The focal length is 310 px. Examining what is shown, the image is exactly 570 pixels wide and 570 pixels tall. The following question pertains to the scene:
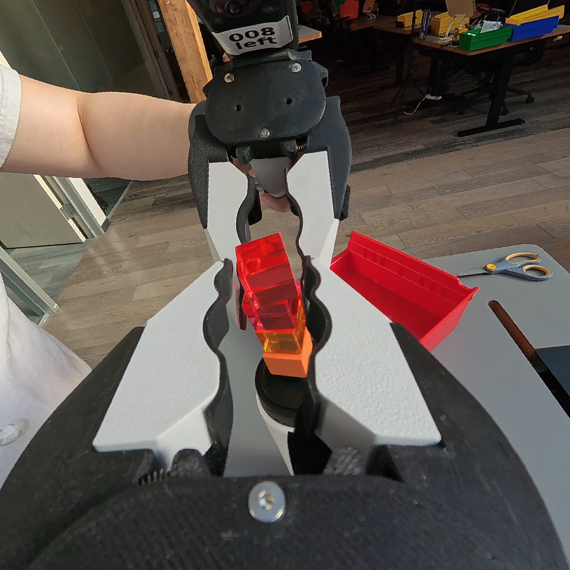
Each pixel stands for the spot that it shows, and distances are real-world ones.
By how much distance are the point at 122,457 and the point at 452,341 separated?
620 mm

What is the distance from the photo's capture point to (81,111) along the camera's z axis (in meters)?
0.33

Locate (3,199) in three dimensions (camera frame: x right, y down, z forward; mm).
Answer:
(-2318, -708, 2450)

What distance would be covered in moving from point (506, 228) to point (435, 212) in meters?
0.42

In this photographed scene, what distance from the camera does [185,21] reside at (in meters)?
1.91

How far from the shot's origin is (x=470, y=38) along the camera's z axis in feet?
7.92

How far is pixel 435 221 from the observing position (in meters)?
2.08

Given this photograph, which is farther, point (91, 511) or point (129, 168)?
point (129, 168)

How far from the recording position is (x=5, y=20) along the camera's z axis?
2.16 metres

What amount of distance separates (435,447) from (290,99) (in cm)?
18.5

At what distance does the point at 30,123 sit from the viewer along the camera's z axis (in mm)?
294

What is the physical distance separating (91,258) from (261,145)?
9.254 ft

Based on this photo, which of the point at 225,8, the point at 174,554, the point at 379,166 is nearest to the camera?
the point at 174,554

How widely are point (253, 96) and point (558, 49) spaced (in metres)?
6.45

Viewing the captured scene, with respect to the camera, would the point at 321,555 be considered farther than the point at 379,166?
No

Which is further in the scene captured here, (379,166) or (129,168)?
(379,166)

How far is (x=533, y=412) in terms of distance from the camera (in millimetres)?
469

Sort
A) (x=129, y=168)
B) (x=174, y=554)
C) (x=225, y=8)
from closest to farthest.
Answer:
(x=174, y=554) < (x=225, y=8) < (x=129, y=168)

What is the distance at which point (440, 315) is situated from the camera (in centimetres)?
60.8

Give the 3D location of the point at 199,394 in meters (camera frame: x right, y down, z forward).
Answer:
(-0.020, 0.026, 0.071)

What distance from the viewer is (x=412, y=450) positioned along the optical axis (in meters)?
0.06

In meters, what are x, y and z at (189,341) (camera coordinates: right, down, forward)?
(-0.027, 0.016, 0.086)

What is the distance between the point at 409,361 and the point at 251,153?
0.16 m
